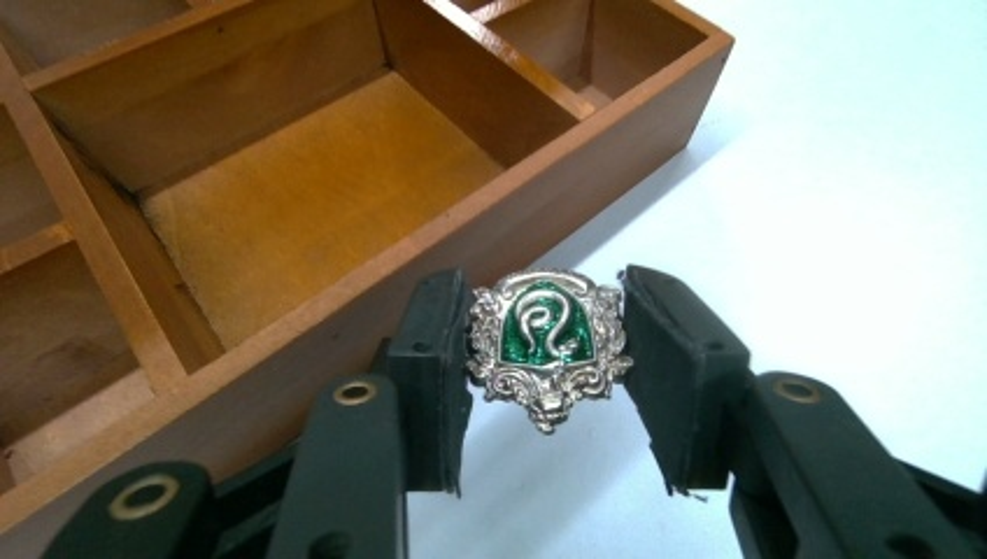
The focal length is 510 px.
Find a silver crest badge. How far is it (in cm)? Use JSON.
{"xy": [545, 336], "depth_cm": 8.7}
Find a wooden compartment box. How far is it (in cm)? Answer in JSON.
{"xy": [275, 154], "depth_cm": 20.5}
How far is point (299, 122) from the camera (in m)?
0.215
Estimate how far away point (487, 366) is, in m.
0.085
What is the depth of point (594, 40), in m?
0.211
